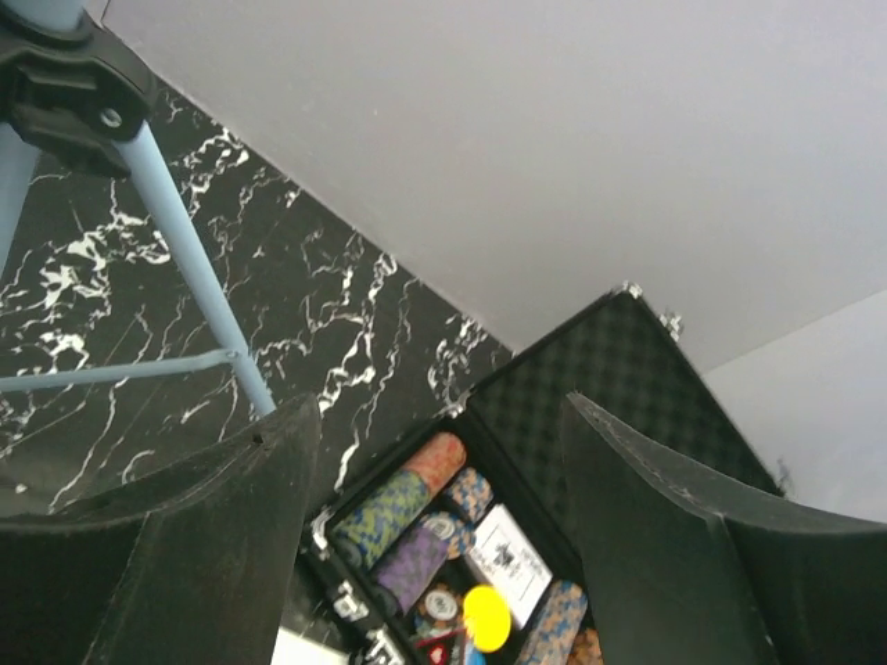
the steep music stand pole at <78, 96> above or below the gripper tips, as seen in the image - above
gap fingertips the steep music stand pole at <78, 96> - 0.138 meters
